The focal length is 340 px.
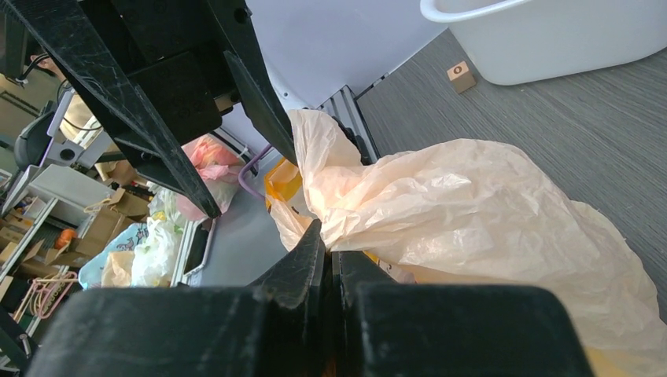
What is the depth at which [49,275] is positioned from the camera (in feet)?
10.080

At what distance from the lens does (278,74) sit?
75.6 cm

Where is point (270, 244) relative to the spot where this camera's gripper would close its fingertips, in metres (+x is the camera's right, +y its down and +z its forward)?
(-0.116, 0.085, 0.482)

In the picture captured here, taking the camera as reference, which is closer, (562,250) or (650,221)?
(562,250)

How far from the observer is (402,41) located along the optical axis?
0.735 meters

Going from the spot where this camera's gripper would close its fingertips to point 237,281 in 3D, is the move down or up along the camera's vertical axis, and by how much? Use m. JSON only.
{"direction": "down", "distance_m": 0.156}

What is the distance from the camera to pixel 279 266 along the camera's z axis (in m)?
0.094

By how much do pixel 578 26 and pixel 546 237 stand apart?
340 millimetres

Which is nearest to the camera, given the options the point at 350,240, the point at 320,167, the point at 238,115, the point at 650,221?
the point at 350,240

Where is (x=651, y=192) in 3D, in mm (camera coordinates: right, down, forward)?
(280, 2, 298)

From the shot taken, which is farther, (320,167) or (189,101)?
(189,101)

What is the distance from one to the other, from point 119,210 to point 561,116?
138.77 inches

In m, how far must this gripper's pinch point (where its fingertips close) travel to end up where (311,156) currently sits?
0.033

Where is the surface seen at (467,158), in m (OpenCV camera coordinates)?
(0.052, -0.012, 0.133)

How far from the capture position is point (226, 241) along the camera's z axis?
0.748 metres

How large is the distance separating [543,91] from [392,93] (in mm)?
277

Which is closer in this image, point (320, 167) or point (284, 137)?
point (320, 167)

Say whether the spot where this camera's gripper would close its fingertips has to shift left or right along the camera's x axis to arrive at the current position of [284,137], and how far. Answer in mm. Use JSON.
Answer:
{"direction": "left", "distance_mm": 22}

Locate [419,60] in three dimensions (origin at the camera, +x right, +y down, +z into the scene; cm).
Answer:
(16.1, -24.7, 64.9)

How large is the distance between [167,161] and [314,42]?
2.092 ft

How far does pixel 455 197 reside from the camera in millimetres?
115

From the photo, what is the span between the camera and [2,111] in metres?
3.381

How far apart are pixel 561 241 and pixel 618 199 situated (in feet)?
0.868

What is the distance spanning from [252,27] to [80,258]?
3.324 metres

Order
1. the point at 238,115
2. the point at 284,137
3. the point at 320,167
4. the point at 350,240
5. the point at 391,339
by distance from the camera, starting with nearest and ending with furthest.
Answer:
the point at 391,339 → the point at 350,240 → the point at 320,167 → the point at 284,137 → the point at 238,115

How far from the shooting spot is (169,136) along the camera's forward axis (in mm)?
154

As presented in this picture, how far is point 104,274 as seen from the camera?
123.7cm
